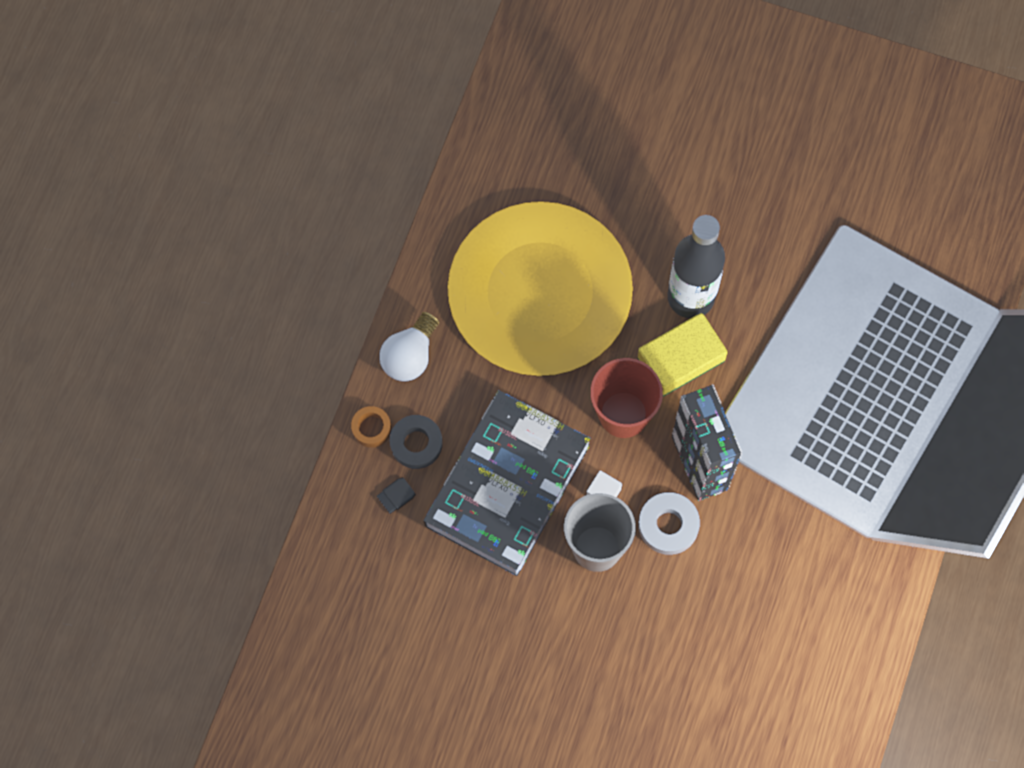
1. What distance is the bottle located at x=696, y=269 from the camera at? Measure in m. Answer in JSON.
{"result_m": 2.26}
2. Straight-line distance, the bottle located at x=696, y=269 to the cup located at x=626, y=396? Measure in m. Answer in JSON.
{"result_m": 0.20}
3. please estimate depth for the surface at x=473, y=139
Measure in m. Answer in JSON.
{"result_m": 2.48}
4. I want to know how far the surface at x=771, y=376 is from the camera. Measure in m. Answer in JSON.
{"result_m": 2.37}
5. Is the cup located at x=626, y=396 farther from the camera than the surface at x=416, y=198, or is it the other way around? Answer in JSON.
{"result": "surface at x=416, y=198"}
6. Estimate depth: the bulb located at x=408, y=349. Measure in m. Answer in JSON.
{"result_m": 2.34}
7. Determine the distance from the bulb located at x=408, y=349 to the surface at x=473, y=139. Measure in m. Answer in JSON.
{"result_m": 0.32}
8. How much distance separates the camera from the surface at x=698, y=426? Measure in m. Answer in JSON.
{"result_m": 2.18}
